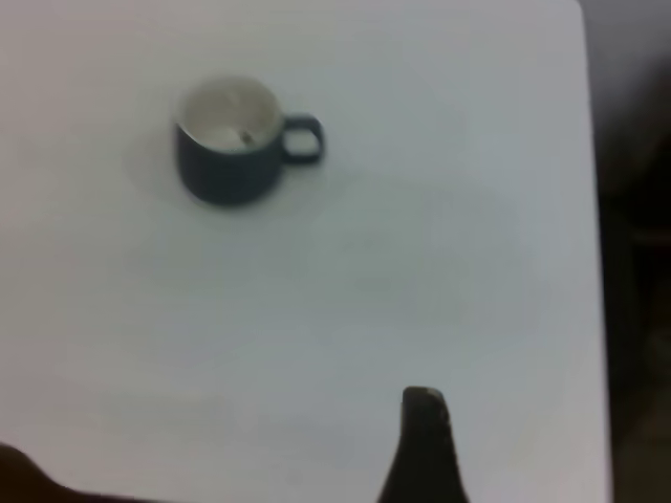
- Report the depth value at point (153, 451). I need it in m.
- 0.465 m
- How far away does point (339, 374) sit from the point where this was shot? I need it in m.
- 0.506 m
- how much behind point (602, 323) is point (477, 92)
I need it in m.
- 0.096 m
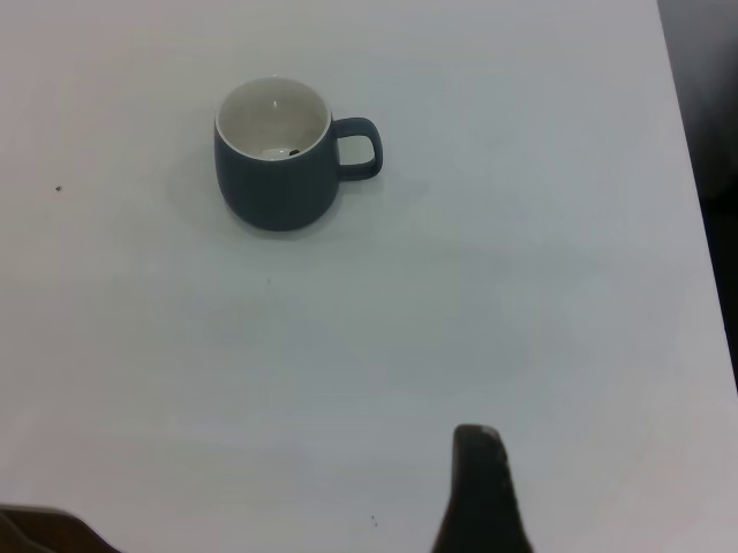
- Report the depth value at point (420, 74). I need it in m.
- 0.638 m
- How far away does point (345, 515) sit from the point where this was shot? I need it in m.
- 0.447 m
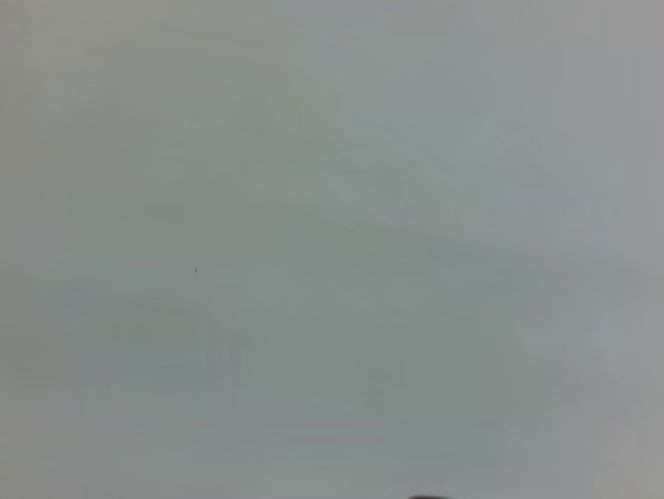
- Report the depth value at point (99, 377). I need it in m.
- 0.491 m
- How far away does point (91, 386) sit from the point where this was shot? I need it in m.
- 0.488 m
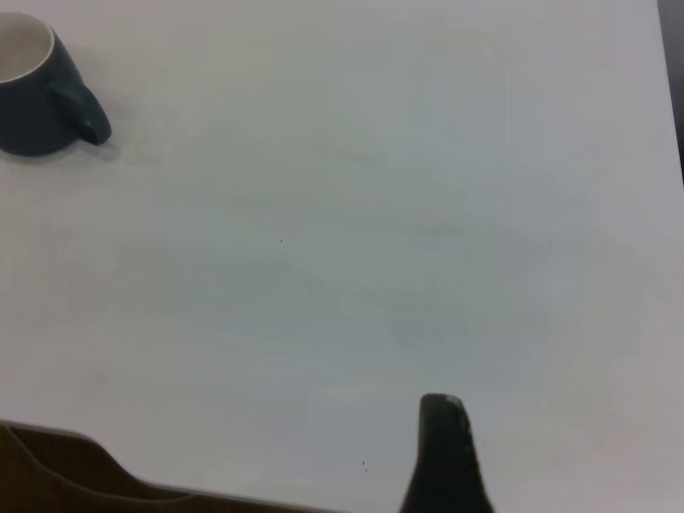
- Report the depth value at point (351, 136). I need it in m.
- 0.589 m
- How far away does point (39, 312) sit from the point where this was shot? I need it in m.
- 0.493 m
